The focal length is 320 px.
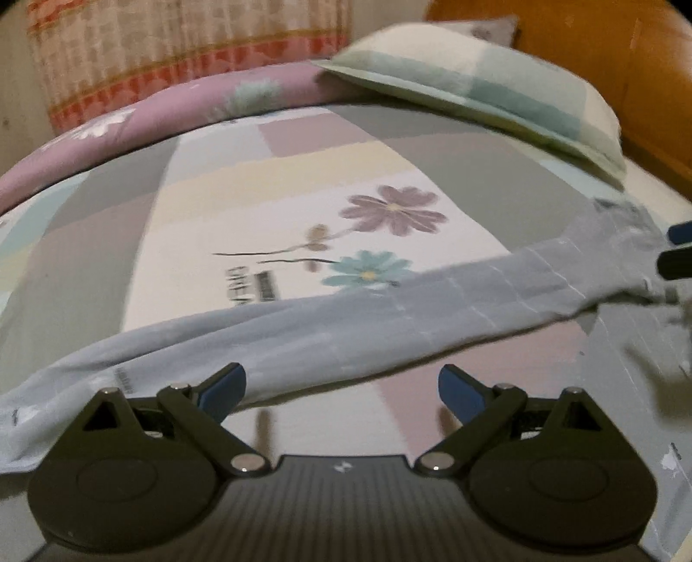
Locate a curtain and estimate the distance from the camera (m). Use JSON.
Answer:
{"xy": [174, 51], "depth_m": 1.431}

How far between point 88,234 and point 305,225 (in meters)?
0.304

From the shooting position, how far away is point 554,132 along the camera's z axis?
17.85 inches

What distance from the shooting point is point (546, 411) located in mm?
80

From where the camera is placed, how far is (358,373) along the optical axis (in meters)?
0.187

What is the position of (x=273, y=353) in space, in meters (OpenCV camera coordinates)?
(-0.042, 0.037, 0.192)

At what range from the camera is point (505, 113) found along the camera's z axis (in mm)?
497

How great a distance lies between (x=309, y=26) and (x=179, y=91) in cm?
171.9

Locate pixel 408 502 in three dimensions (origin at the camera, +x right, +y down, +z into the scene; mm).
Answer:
(12, 37, 48)

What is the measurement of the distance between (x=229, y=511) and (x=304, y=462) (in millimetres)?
20

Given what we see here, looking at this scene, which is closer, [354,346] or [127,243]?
[354,346]

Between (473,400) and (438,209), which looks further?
(438,209)

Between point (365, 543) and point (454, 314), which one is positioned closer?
point (365, 543)

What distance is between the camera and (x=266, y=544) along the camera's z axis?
0.038 metres

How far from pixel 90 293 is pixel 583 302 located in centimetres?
44.7

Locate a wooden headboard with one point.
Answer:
(606, 69)

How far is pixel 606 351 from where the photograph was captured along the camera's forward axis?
18.2 centimetres

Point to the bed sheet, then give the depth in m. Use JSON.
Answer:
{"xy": [277, 191], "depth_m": 0.361}

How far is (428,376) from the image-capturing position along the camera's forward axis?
0.621ft

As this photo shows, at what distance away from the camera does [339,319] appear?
21.8cm
